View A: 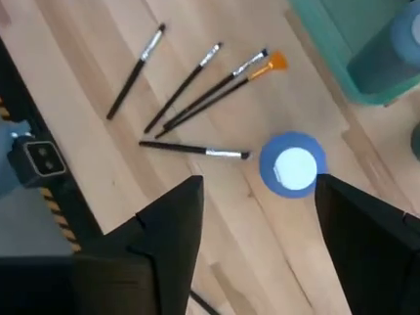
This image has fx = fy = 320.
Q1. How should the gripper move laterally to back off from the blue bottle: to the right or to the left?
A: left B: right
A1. A

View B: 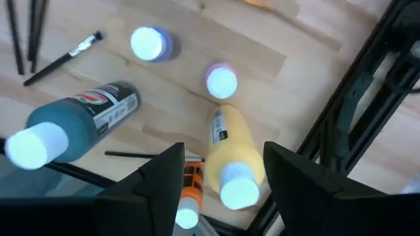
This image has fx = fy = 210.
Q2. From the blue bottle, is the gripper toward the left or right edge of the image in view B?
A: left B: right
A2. B

